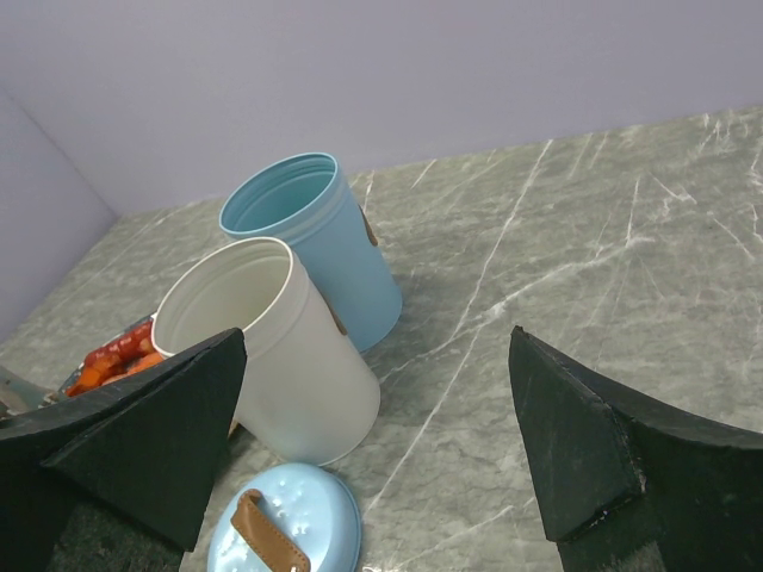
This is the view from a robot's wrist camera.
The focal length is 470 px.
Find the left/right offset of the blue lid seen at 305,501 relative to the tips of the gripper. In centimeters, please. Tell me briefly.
5.3 cm left or so.
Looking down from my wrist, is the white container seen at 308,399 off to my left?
Yes.
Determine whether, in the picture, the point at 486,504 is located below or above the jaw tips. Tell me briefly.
In the picture, the point at 486,504 is below the jaw tips.
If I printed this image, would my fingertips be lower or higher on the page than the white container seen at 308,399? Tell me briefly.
In the image, the fingertips appear higher than the white container seen at 308,399.
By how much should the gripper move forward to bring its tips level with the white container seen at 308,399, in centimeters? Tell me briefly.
6.3 cm more.
